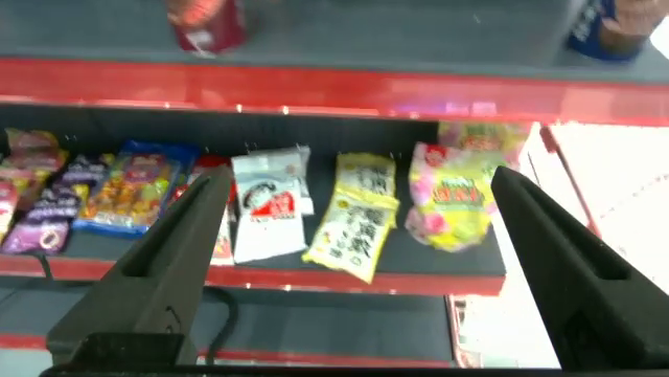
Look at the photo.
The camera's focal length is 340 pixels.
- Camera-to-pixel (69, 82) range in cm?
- 32.2 cm
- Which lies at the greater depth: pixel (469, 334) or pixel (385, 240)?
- pixel (469, 334)
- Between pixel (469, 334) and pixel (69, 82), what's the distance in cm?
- 102.8 cm
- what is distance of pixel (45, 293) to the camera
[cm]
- 101.0 cm
